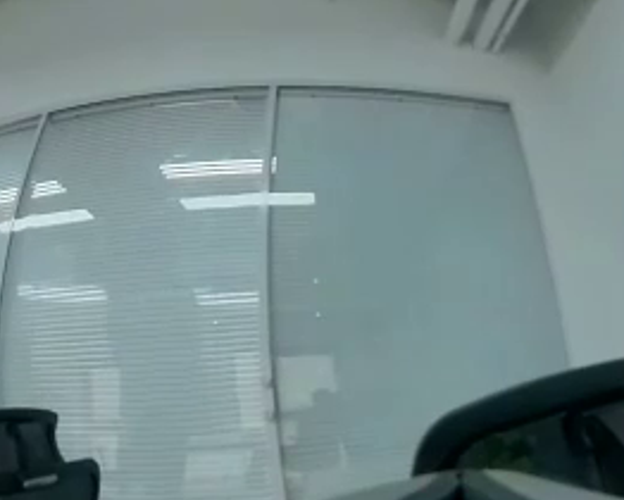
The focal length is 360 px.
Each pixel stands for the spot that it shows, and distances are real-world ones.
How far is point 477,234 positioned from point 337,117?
751 mm

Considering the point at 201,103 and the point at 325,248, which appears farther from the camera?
the point at 201,103

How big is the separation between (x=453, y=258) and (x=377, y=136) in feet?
1.949

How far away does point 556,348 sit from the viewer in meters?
1.082

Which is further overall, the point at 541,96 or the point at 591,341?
the point at 541,96

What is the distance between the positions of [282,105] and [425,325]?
1.065 meters

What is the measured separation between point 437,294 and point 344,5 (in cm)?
157.8

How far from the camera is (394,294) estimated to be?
1.212m

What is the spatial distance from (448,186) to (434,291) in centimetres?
44.7

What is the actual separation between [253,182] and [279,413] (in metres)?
0.821

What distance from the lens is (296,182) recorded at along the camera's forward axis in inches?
54.97

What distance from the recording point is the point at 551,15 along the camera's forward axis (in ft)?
5.024

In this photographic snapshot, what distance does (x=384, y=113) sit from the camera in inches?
59.05

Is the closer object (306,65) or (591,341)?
(591,341)

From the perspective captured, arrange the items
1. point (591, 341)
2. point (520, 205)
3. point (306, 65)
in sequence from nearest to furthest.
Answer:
1. point (591, 341)
2. point (520, 205)
3. point (306, 65)

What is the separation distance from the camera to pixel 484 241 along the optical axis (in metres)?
1.259

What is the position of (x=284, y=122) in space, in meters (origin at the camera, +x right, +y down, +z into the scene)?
(-0.125, -0.514, 1.502)

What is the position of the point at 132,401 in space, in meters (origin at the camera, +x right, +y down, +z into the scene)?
(-0.615, 0.467, 1.155)

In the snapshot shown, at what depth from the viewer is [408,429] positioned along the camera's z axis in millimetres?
1039

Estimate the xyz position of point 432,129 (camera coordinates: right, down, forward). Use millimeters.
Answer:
(483, -528, 1460)

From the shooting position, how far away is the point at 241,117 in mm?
1525

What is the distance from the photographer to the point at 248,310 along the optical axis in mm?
1228

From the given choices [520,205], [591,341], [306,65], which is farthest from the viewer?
[306,65]
